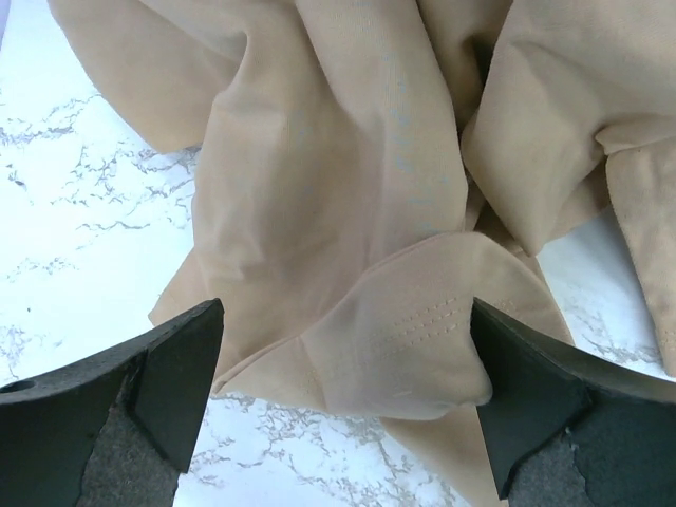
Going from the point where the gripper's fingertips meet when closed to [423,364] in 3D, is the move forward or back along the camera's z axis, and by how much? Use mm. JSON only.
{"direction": "back", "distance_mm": 39}

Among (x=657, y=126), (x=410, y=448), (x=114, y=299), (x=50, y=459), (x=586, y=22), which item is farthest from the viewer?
(x=114, y=299)

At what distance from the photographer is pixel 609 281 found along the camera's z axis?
0.554 ft

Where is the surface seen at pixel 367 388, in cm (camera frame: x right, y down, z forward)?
(0.7, 4.0, 12.6)

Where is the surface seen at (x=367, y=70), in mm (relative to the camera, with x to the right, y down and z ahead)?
(7, -54, 121)

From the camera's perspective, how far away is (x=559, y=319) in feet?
0.514

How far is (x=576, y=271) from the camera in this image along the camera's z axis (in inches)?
6.83

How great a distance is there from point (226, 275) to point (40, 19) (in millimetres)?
268

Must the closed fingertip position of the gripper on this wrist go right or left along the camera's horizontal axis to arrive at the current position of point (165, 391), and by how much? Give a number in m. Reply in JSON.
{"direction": "left", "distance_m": 0.043}

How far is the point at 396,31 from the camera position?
119 millimetres

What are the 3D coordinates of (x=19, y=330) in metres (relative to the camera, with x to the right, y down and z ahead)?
(-0.249, 0.058, 0.315)

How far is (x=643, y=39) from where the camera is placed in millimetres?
91

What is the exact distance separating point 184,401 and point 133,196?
7.69 inches

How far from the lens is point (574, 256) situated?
0.174 meters

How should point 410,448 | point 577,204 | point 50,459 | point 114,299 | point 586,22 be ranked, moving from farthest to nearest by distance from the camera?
point 114,299, point 410,448, point 577,204, point 586,22, point 50,459

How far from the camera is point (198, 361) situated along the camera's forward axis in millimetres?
125

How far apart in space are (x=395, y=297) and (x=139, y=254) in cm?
21.0

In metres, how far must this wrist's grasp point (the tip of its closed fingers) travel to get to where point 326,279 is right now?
0.032

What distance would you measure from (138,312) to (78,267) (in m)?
0.063

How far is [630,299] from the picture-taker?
0.166 m

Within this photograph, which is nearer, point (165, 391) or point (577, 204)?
point (165, 391)

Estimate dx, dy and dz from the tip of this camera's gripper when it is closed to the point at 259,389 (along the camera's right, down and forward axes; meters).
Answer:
(-0.035, 0.039, 0.030)

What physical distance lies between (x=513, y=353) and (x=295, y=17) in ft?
0.394

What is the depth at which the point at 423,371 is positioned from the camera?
0.111 meters

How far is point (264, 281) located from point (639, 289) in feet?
0.512

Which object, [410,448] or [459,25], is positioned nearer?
[459,25]

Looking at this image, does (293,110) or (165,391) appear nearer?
(165,391)
